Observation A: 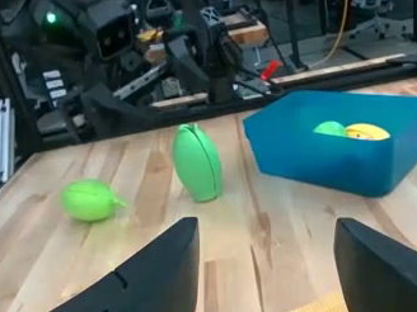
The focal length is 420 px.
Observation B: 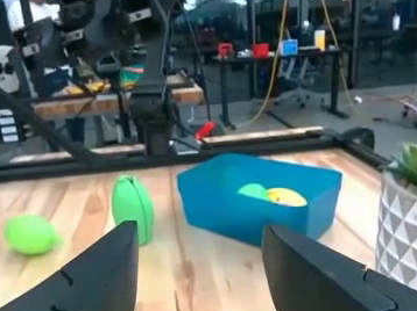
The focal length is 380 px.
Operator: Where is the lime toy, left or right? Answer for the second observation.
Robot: left
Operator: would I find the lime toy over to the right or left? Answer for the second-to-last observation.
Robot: left
